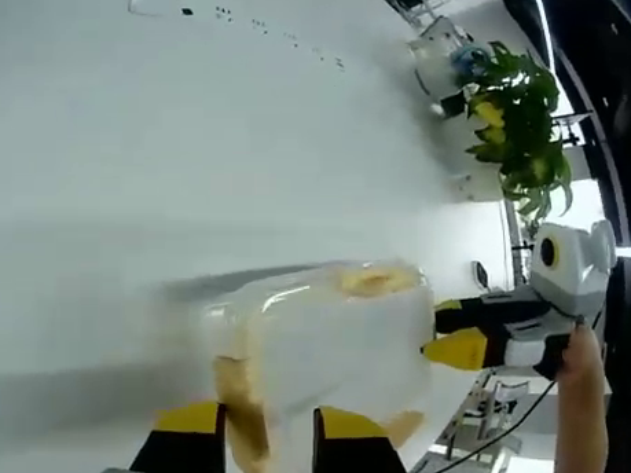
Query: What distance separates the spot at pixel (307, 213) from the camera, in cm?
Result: roughly 24.2 cm
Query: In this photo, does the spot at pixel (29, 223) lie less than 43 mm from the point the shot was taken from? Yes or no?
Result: no
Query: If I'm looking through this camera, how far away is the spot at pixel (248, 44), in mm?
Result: roughly 233 mm
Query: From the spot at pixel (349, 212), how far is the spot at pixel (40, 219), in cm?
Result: roughly 25.4 cm
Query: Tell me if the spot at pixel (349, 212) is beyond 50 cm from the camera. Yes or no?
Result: no
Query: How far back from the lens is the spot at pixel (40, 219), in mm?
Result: roughly 102 mm
